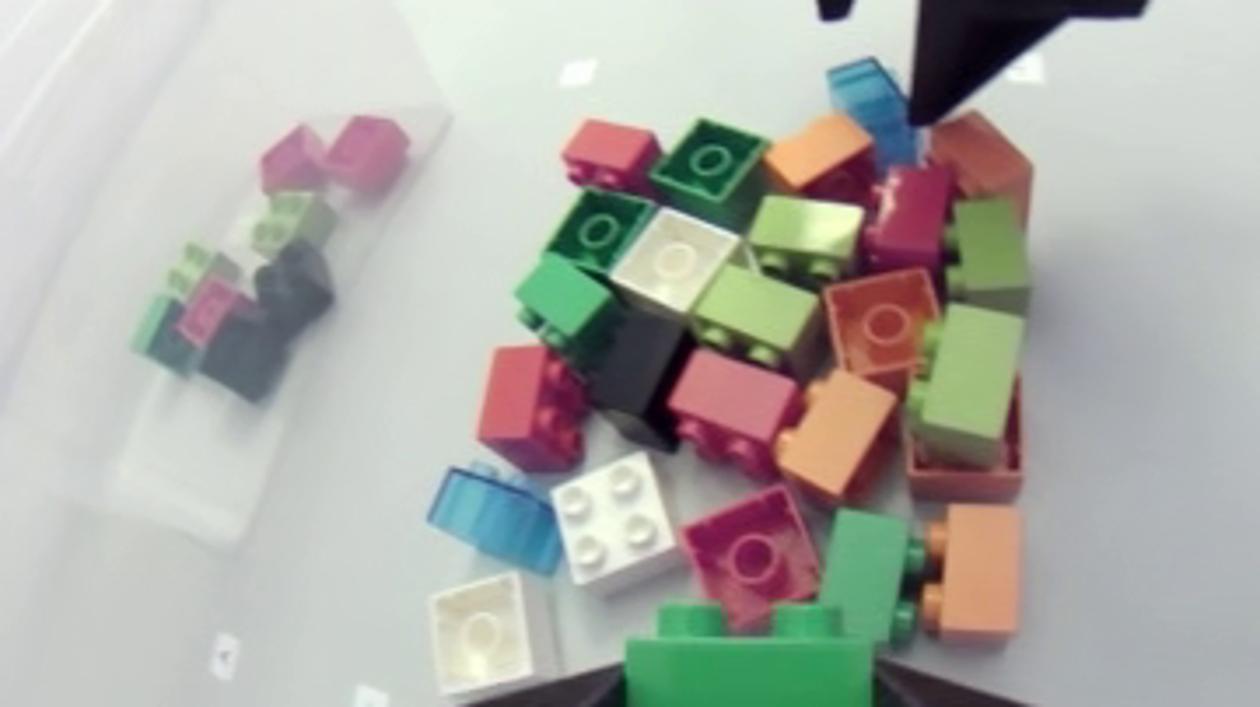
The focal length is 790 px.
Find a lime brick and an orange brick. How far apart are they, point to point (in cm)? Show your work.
Lime brick: pixel (757, 316), depth ~ 22.2 cm
Orange brick: pixel (834, 446), depth ~ 20.4 cm
Offset across the image ~ 4.2 cm
Depth offset = 22.2 - 20.4 = 1.8 cm
Straight-line distance = sqrt(offset across the image**2 + depth offset**2) = sqrt(4.2**2 + 1.8**2) = 4.6 cm
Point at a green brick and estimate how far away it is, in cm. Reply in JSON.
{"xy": [750, 705], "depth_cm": 9.9}
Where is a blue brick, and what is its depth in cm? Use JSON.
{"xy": [491, 512], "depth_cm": 22.1}
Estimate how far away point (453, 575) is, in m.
0.252
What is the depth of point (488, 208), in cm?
30.7
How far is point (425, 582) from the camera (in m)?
0.254
